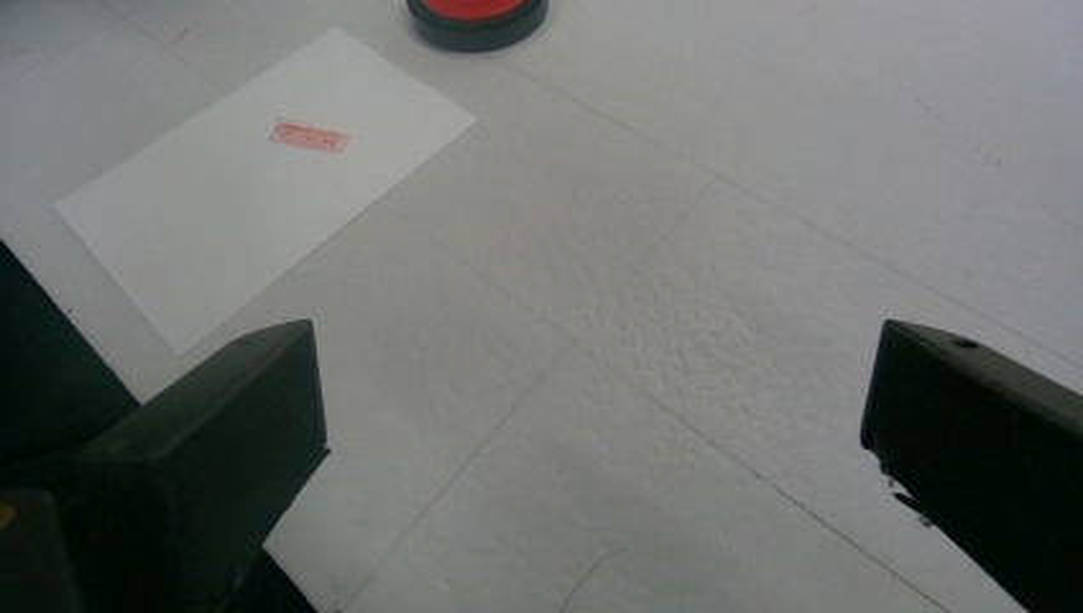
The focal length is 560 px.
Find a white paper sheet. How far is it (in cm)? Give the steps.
Pixel: (213, 210)
Endpoints: (117, 281), (390, 65)
Apparent span = √((390 − 117)² + (281 − 65)²) = 348 px
True span ≈ 14.6 cm
Distance = focal length × true span ÷ apparent span = 560 × 14.6 ÷ 348 = 23.5 cm
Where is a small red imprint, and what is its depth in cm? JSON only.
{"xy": [295, 134], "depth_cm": 24.2}
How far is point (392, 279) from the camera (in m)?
0.204
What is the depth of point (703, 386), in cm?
17.7
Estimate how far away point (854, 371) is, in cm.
17.7
